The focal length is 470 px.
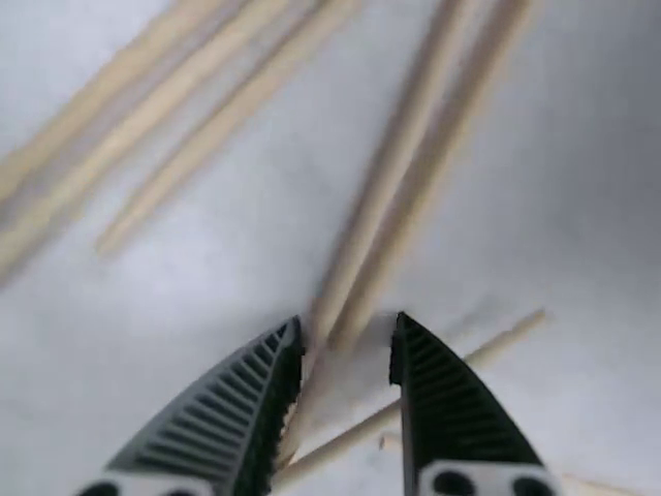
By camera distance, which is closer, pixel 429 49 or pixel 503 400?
pixel 429 49

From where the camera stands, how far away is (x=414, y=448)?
0.087 m

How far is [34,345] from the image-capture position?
117 mm

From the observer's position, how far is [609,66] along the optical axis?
9.1 cm

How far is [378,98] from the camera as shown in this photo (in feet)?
0.301

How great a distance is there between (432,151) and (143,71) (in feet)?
0.193

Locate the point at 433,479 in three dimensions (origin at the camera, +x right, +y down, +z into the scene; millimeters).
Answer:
(19, 39, 78)

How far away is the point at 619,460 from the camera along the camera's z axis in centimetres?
16.2

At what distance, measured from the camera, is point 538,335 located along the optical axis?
12.9cm

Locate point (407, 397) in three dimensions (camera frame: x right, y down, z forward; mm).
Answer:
(19, 33, 100)

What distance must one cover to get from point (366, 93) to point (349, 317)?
0.057 m

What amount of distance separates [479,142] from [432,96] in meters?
0.015

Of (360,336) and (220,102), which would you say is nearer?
(220,102)

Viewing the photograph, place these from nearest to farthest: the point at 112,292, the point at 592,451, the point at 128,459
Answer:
the point at 128,459 → the point at 112,292 → the point at 592,451

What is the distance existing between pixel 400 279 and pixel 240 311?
4.0 centimetres

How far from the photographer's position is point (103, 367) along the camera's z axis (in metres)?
0.121

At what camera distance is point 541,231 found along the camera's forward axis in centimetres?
11.2

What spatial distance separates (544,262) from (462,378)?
0.038m

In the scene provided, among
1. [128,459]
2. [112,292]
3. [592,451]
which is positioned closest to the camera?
[128,459]

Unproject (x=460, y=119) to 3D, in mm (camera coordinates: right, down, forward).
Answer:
(29, -25, 96)

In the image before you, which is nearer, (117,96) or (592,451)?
(117,96)

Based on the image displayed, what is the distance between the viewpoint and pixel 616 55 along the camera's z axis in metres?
0.090

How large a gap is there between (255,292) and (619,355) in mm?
106
